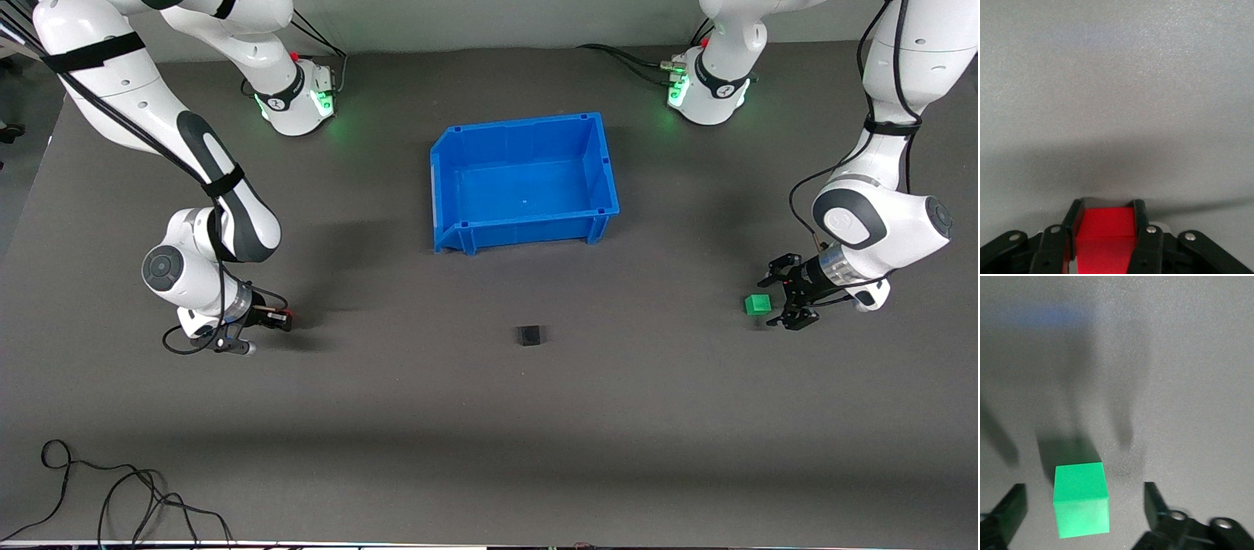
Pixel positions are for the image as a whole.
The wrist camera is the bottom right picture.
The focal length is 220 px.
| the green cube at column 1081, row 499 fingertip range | 3.4 centimetres |
